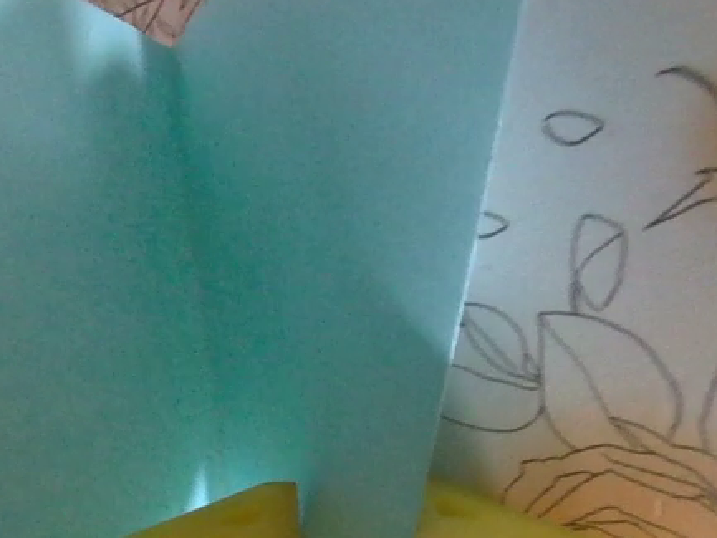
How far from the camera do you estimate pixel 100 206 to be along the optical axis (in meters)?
0.082

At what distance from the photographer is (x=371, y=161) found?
76mm

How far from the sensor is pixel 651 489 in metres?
0.071

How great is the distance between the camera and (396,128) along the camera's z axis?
0.242ft

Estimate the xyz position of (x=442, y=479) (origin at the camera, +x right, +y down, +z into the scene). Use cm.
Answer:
(1.2, 2.9, 8.9)

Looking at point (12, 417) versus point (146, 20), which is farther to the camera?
point (146, 20)

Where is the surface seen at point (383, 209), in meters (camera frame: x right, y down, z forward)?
(0.003, -0.007, 0.076)

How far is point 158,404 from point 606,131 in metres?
0.067

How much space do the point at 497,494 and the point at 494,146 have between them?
4.4 cm

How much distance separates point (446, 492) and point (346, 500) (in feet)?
0.043

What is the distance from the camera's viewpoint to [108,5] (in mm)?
119

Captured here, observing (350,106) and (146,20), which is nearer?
(350,106)

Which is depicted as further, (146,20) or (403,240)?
(146,20)

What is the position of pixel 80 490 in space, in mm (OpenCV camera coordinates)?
(-33, 27, 75)

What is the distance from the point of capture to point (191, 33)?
0.311 feet

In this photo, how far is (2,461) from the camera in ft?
0.221

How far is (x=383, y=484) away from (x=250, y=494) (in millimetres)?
18

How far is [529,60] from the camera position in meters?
0.070

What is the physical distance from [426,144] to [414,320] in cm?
2.0

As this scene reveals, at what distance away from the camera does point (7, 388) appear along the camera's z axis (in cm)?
6.8

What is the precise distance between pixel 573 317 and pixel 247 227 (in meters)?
0.045
